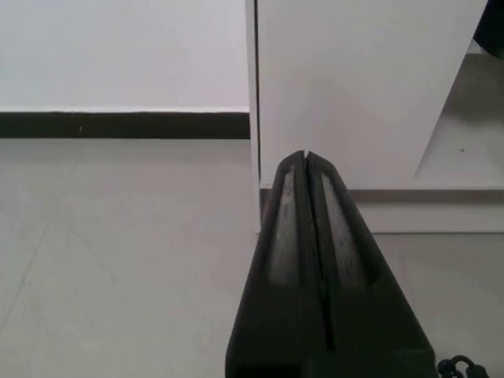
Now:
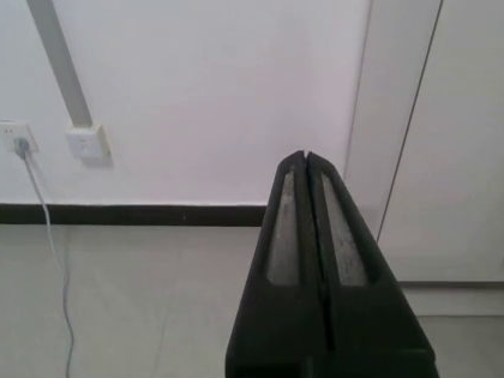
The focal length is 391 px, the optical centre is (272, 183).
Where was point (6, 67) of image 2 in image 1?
out of view
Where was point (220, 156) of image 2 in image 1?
[99, 46]
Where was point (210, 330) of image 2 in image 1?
[87, 250]
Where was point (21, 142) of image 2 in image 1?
out of view
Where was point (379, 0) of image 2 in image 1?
out of view
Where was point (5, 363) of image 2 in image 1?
out of view
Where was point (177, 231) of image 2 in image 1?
[70, 143]
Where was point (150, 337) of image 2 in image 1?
[16, 257]
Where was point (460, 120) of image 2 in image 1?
out of view
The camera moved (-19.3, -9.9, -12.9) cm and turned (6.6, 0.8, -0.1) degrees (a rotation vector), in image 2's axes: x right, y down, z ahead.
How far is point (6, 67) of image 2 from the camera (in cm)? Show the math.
In image 1: out of view, so can't triangulate
Depth ≈ 66.6 cm
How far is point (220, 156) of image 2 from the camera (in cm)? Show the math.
In image 1: (99, 46)
Lens distortion: small
Without the rotation = (99, 46) rotated by (-6.6, -0.8, 0.1) degrees = (98, 94)
Disparity in x = 98 − 220 = -122 px
Pixels from centre = 98 − 272 = -174 px
Depth = (focal length × move right − pixels from centre × move ahead) / disparity = (391 × (-19.3) − (-174) × (-12.9)) / (-122) = (-7546.3 − 2244.6) / (-122) = -9790.9 / (-122) = 80.3 cm
